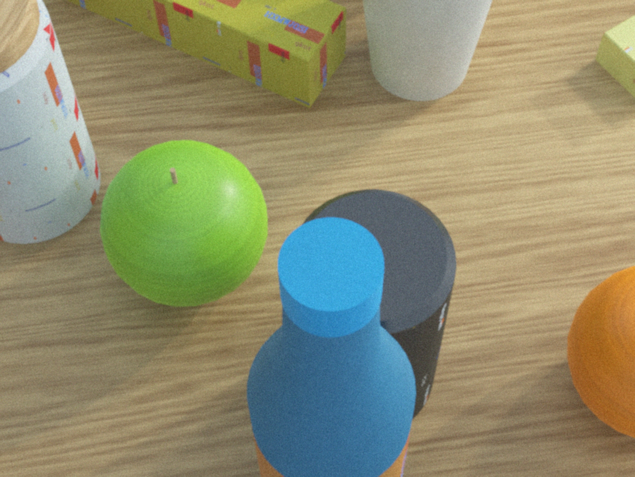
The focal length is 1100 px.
Operator: What's the camera's distance to the bottle at <331, 363>? In centimetres, please. A rough figure will do. Digits only.
Robot: 33
Operator: distance camera pixel <399, 226>
In centimetres, please. A rough figure will do. Digits only.
Robot: 44
Operator: How far off is pixel <75, 104> from whoever took this picture? In centimetres, please. A rough figure will do. Digits only.
Robot: 53
